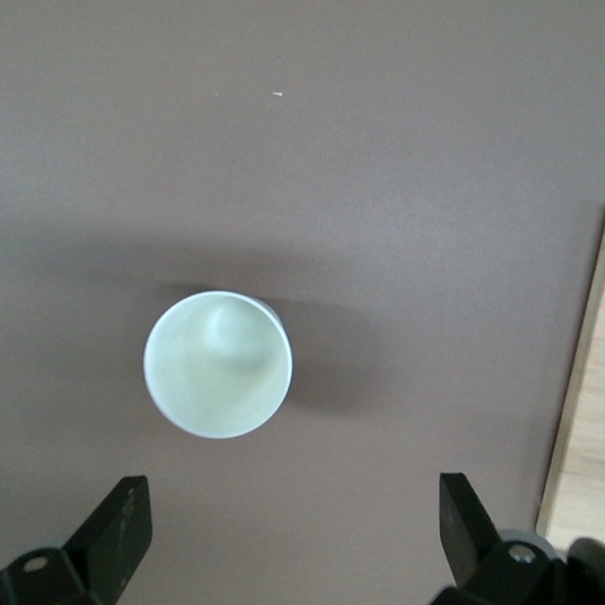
how far in front of the tool tip is the cup, along the approach
a) 15.9 cm b) 10.9 cm c) 23.4 cm
a
With depth held fixed, what translation aligns the gripper with the cup?
a) 5.9 cm left, then 0.6 cm up b) 5.9 cm right, then 0.6 cm up
a
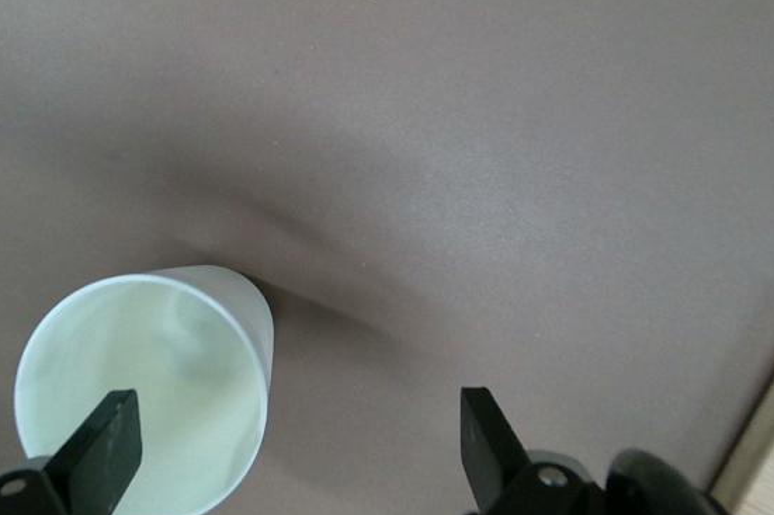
how far in front of the tool tip is the cup, along the approach
a) 3.2 cm b) 6.8 cm
b
